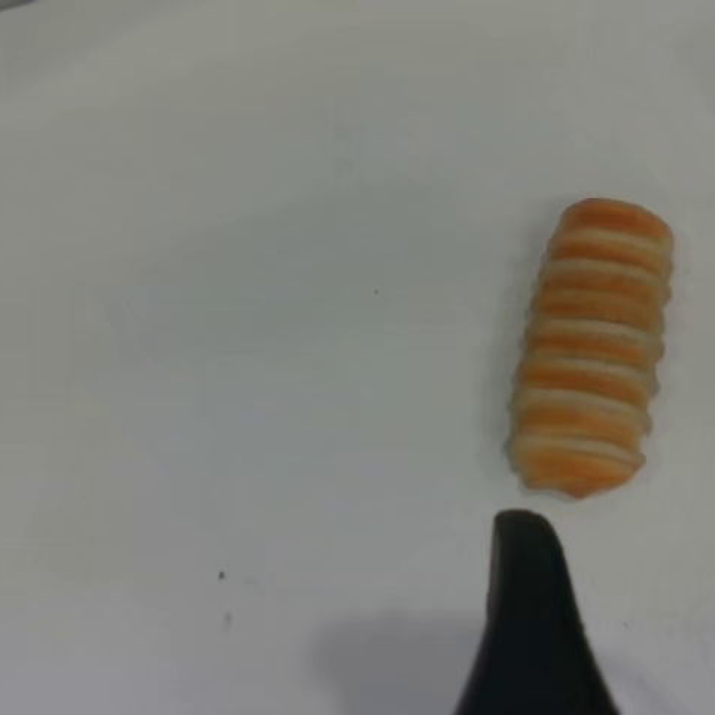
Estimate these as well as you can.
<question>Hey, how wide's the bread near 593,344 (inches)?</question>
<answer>2.6 inches</answer>
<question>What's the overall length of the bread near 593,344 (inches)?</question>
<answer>5.8 inches</answer>
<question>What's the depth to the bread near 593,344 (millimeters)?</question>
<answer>424 millimeters</answer>
